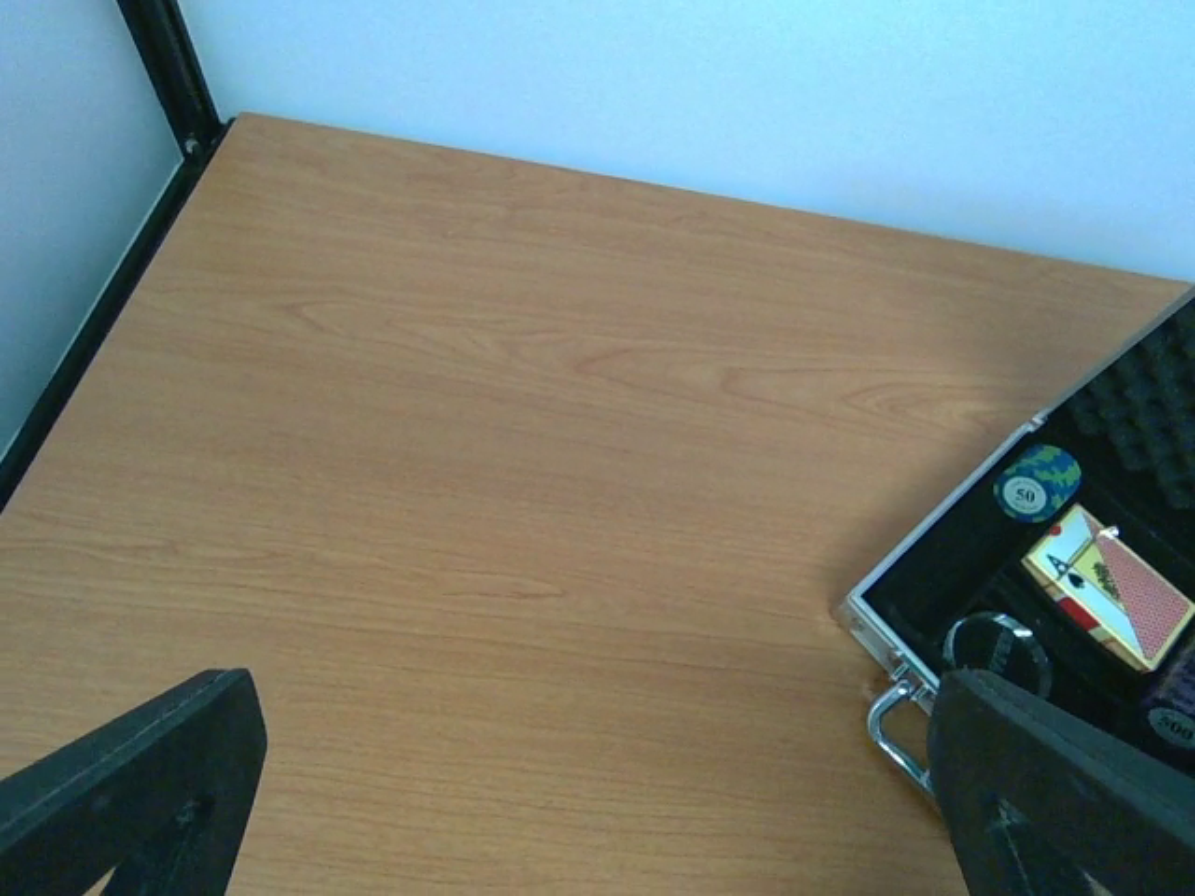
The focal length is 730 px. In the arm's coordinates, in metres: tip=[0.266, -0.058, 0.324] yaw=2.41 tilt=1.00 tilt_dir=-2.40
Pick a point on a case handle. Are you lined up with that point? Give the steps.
Case handle: pixel (902, 691)
Where the gripper would land if lowered vertically: (501, 853)
Offset right in the image ≈ 0.215 m
Offset up in the image ≈ 0.080 m
Image right, in the arm's axes = (cos(yaw), sin(yaw)) = (cos(2.41), sin(2.41)) = (-0.744, 0.668)
Image up, in the arm's axes = (-sin(yaw), cos(yaw)) = (-0.668, -0.744)
Move = offset right × image right + offset up × image up = 0.215 × (-0.744, 0.668) + 0.080 × (-0.668, -0.744) = (-0.213, 0.084) m
Target = tip + move = (0.266, -0.058) + (-0.213, 0.084) = (0.053, 0.026) m
Distance to move = √((-0.213)² + 0.084²) = 0.229 m
Lined up (within 0.02 m)? 0.229 ≥ 0.02, so no
